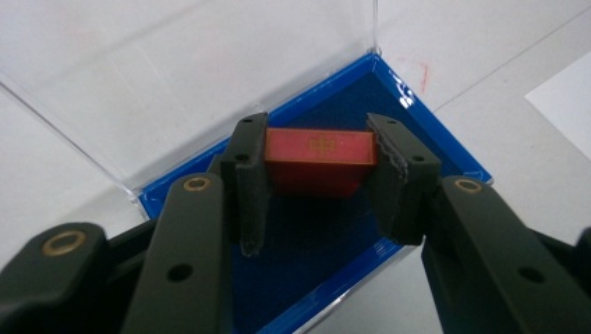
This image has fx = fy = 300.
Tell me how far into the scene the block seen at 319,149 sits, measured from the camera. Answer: 0.099 m
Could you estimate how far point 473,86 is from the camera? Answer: 0.166 m
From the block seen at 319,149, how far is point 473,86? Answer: 0.118 m
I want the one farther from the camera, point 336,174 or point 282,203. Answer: Point 282,203
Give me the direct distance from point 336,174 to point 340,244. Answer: 0.035 m
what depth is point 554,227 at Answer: 0.141 m
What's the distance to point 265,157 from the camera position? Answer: 0.097 m
